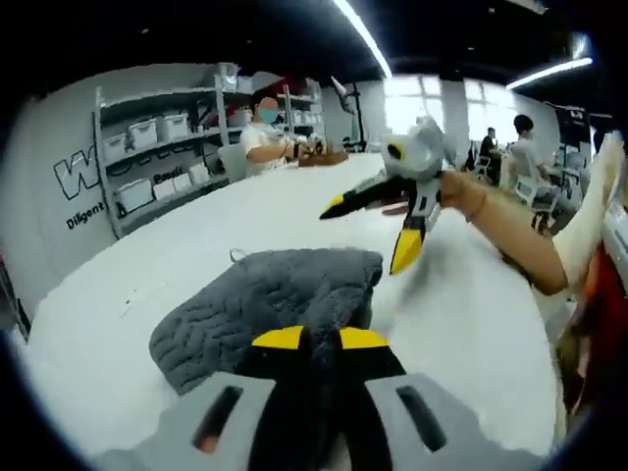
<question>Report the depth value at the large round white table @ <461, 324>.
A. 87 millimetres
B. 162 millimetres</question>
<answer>B</answer>
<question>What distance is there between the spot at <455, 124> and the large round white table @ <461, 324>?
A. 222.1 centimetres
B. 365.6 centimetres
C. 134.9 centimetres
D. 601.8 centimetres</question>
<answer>D</answer>
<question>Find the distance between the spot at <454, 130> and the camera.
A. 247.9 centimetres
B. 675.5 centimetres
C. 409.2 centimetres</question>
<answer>C</answer>
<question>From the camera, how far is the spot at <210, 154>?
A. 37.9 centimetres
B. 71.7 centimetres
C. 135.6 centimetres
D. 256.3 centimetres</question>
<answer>D</answer>
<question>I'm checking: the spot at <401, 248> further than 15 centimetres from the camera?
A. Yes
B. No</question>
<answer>A</answer>
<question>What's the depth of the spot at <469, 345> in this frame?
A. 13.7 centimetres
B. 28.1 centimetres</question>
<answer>A</answer>
